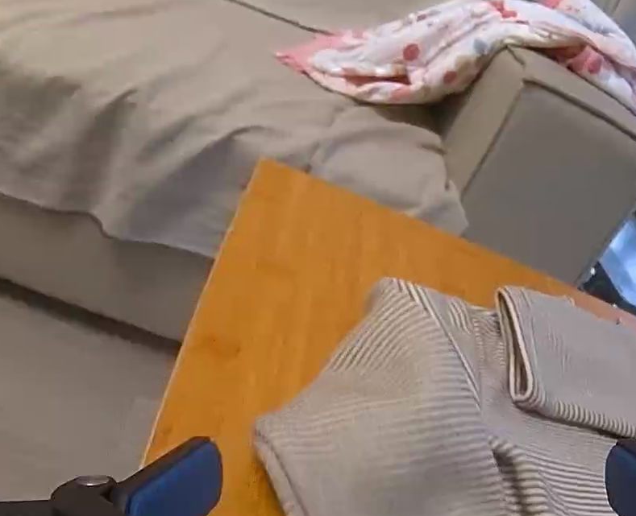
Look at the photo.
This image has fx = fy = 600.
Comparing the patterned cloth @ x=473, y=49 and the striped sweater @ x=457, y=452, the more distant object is the patterned cloth.
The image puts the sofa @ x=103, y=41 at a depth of 74.2 cm.
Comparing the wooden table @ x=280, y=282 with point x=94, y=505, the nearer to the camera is point x=94, y=505.
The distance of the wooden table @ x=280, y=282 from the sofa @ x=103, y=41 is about 56.7 cm.
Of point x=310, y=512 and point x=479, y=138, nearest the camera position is point x=310, y=512.
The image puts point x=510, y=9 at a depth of 83.9 cm.
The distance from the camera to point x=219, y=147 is 71.0 cm.
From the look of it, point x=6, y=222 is 79.1 cm from the camera.
